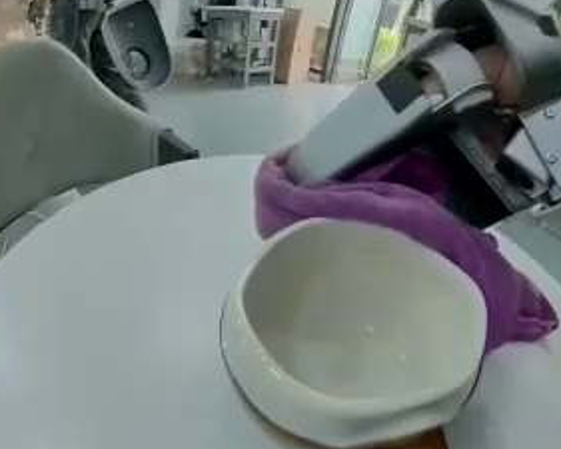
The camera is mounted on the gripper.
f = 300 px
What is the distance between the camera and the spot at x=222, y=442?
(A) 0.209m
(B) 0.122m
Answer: (B)
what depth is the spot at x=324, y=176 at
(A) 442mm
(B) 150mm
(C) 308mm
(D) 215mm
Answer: (B)
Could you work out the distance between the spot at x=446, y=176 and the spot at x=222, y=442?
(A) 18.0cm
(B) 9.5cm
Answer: (A)
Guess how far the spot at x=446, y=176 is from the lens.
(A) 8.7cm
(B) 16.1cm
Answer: (B)
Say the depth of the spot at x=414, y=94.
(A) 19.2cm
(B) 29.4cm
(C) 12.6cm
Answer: (C)
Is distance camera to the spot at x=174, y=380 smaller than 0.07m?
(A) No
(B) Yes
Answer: (A)
